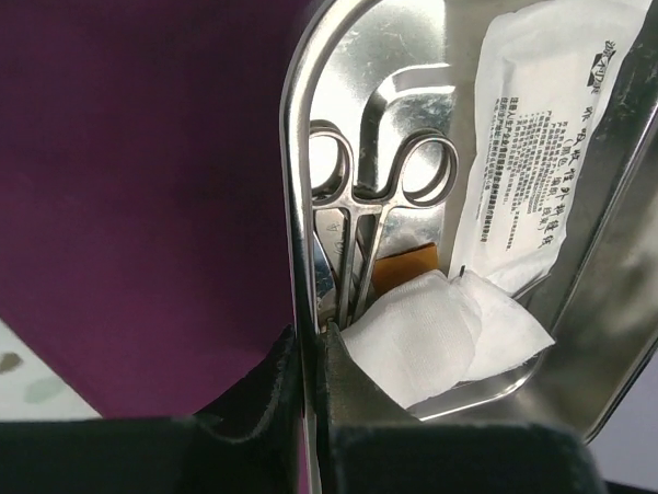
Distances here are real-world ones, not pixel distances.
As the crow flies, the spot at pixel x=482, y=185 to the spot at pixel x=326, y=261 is 63 millimetres.
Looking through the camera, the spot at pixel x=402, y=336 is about 162 millimetres away.
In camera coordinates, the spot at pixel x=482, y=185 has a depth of 154 millimetres.
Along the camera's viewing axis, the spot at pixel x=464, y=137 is 142 millimetres out.
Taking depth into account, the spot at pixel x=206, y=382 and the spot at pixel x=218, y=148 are 140 millimetres apart.
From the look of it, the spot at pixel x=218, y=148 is 186 millimetres from the camera.
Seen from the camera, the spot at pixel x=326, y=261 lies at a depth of 147 millimetres.
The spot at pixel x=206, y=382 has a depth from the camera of 250 millimetres.
